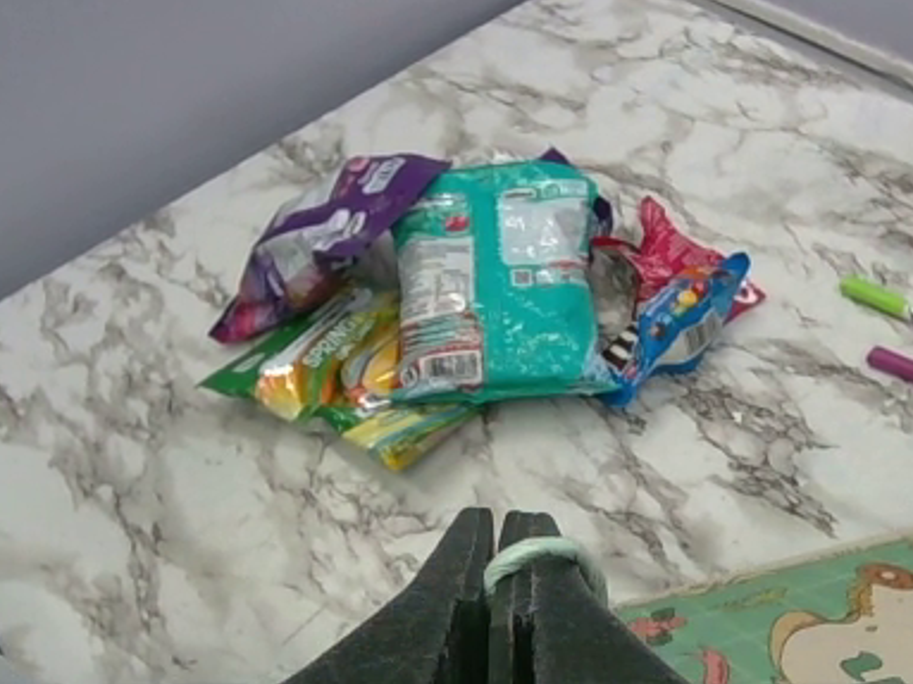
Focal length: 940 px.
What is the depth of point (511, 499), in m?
0.530
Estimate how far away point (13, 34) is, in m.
0.633
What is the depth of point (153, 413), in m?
0.605
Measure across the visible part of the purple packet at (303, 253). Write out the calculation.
Real size ≈ 16.6 cm
Endpoints: (222, 342), (393, 156)
Apparent size = √((393 − 222)² + (342 − 156)²) = 253 px
